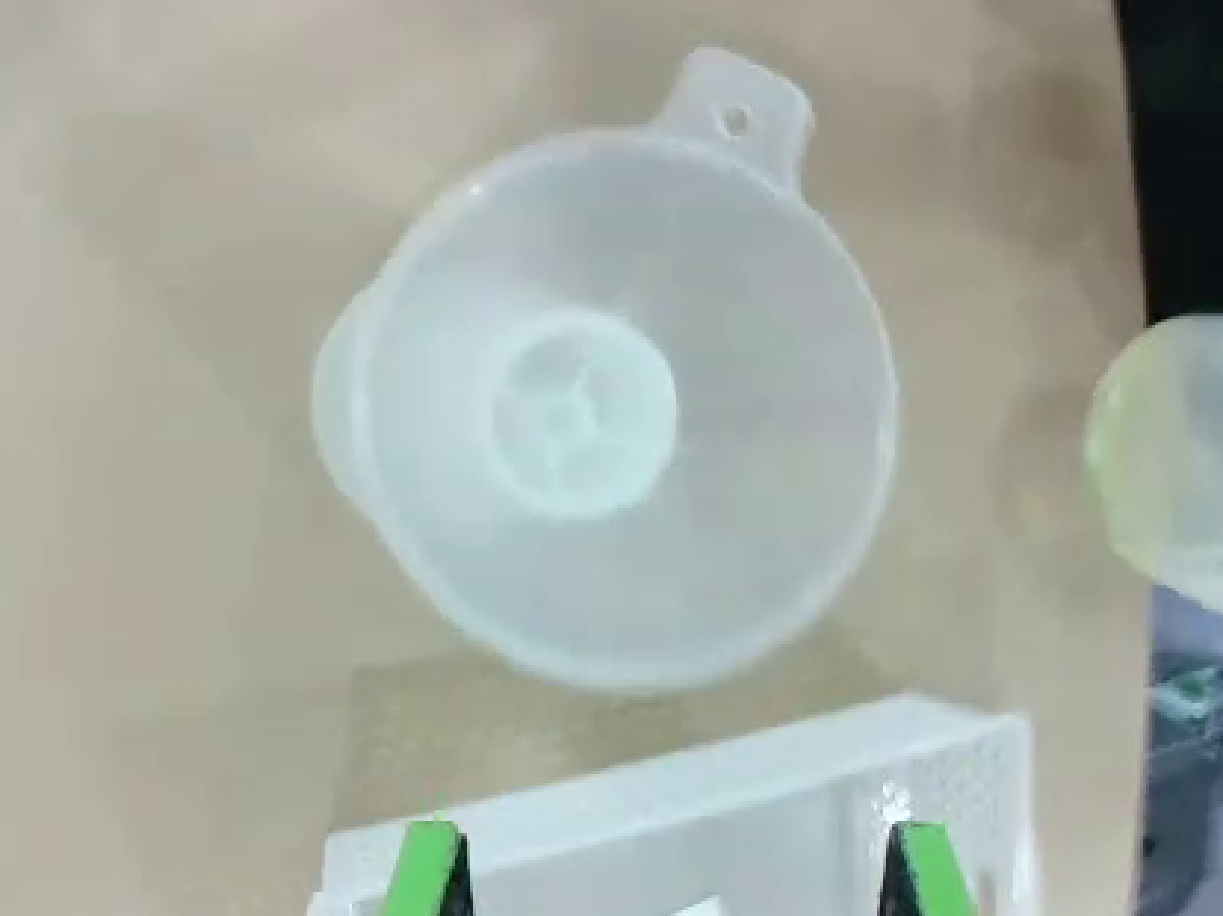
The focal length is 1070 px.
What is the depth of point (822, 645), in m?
0.460
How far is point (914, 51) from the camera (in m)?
0.420
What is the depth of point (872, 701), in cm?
47.5
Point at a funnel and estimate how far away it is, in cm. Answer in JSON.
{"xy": [607, 453], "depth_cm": 24.0}
